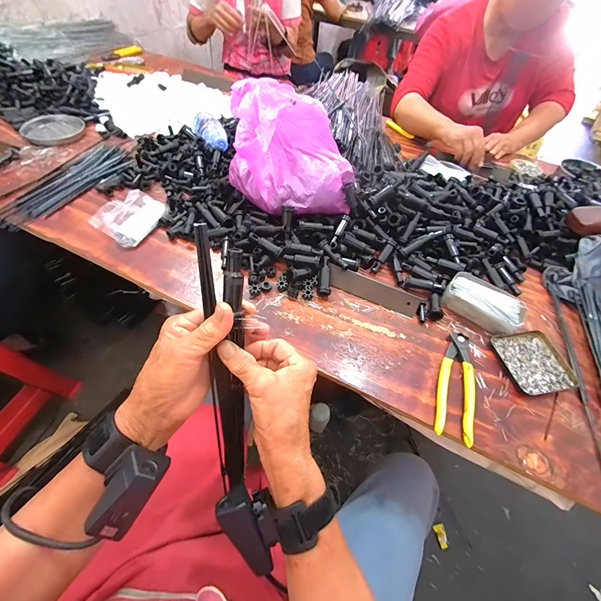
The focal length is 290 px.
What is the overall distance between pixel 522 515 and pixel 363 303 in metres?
1.33

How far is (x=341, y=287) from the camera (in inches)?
20.03

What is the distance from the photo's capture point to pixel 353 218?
1.856ft

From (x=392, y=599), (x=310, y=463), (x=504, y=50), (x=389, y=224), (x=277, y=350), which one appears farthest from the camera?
(x=504, y=50)

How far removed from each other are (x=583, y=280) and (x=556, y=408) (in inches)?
10.17

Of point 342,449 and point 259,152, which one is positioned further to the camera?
point 342,449

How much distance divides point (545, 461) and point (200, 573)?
434mm

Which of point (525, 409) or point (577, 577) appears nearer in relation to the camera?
point (525, 409)

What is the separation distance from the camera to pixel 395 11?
59.35 inches

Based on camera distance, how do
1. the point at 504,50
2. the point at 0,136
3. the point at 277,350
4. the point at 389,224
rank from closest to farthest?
1. the point at 277,350
2. the point at 389,224
3. the point at 0,136
4. the point at 504,50

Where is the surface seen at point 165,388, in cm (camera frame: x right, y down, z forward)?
(-11.5, 7.5, 24.9)

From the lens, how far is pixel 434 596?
825 mm

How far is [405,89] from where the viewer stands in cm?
84.4

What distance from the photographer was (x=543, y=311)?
1.659ft

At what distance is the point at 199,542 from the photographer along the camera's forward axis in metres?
0.38

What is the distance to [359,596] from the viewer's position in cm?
23.5

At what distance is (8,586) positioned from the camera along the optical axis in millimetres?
226

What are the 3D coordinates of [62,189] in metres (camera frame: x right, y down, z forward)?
(-0.504, -0.235, 0.619)

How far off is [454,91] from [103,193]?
102.2 cm

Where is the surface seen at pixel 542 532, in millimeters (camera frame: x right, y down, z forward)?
(878, 845, 1064)

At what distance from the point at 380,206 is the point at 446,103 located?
0.67m

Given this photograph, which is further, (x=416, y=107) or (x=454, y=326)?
(x=416, y=107)

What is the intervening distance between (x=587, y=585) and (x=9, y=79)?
221.0cm
